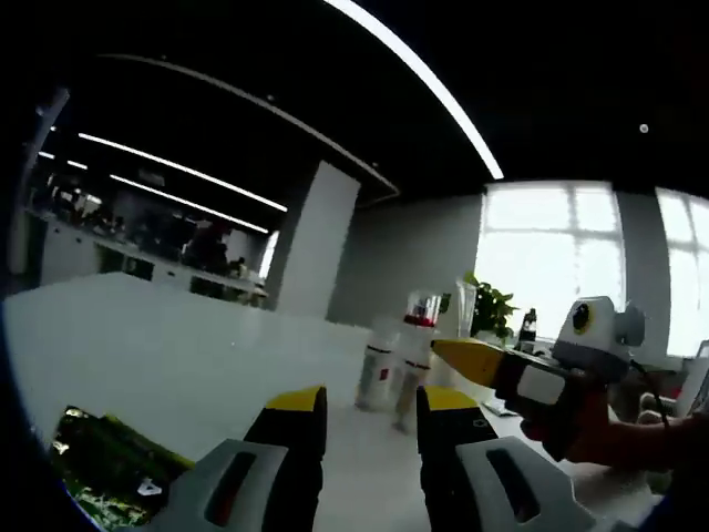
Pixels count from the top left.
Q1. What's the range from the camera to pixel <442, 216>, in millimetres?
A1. 2861

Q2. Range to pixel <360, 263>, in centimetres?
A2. 383.9

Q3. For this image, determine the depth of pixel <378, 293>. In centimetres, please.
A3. 336.1

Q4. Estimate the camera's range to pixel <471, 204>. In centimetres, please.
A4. 257.9

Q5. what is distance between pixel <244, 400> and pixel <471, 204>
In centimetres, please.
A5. 296.0

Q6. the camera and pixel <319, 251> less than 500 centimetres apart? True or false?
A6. True

